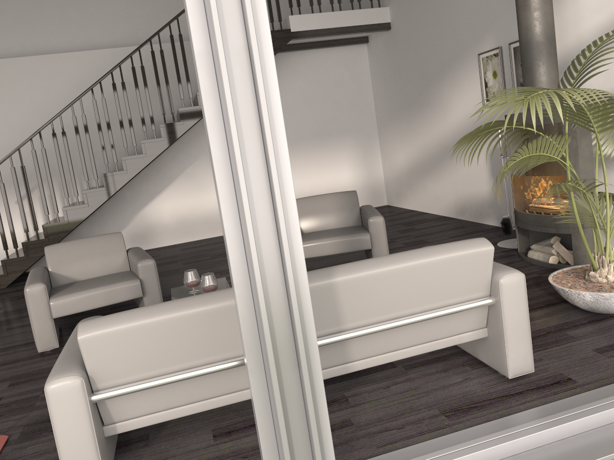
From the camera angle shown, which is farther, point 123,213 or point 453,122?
point 123,213

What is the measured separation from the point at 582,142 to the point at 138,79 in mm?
6166

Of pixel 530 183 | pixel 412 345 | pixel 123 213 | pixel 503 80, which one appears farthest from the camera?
pixel 123 213

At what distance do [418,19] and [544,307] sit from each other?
4.70 m

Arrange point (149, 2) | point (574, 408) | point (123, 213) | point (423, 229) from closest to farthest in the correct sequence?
point (574, 408) → point (423, 229) → point (123, 213) → point (149, 2)

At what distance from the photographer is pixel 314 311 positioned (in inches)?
88.7

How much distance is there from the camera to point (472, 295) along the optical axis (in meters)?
2.48

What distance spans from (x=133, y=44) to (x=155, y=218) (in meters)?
2.96

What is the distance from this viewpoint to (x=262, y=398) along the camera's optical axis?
1.77 m

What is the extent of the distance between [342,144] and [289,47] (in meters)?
1.74

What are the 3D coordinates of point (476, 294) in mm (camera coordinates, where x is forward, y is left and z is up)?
(2487, -793, -398)

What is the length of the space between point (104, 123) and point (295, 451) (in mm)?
7013

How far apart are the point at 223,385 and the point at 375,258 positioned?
0.85 meters

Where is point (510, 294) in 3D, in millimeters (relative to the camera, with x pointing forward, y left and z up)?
(2442, -936, -394)

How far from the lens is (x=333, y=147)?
8.70 metres

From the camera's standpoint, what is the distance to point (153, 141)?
7.01 m

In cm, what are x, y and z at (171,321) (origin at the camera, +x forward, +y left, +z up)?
(207, 53, -44)

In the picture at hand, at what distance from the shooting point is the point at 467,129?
6264 mm

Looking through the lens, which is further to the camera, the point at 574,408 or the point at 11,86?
the point at 11,86

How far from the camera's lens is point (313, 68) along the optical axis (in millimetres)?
8502

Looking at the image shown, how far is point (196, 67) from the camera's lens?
1632 mm

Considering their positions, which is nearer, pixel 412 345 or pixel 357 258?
pixel 412 345

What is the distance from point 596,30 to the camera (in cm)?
424
